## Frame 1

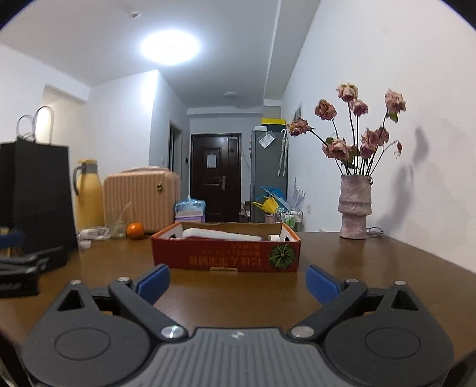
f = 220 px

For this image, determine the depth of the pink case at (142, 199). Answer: 75.9 cm
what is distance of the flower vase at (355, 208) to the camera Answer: 72.4 cm
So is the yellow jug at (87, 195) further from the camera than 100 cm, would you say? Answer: No
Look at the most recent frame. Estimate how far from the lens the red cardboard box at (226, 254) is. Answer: 45.9 cm
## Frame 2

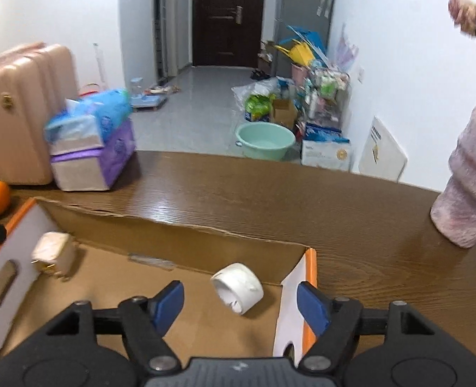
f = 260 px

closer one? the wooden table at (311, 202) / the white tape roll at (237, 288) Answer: The white tape roll
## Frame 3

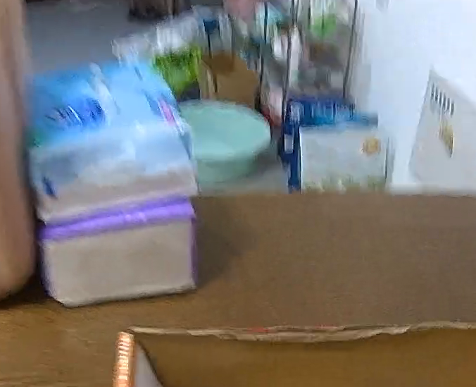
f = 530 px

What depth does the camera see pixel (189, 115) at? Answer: 201.3 cm
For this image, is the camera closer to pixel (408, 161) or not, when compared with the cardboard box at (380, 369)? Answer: No
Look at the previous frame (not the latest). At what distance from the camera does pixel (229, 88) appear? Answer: 330.4 cm
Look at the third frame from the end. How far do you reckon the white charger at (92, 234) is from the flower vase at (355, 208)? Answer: 95.2 cm
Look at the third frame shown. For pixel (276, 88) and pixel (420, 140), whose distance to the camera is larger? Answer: Pixel (276, 88)
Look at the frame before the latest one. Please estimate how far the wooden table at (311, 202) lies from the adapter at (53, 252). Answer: 34.5 cm
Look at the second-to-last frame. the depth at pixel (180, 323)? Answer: 22.4 cm
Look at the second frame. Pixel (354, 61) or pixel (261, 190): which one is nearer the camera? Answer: Pixel (261, 190)
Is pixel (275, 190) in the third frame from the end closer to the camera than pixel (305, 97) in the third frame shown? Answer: No
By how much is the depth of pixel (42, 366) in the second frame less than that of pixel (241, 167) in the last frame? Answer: 178.7 cm
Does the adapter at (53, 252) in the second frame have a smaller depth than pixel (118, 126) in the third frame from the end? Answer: Yes
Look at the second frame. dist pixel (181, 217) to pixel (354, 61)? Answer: 172.3 cm
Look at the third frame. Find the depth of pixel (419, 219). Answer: 47.3 cm
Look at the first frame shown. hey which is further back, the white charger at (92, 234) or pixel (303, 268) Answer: The white charger at (92, 234)
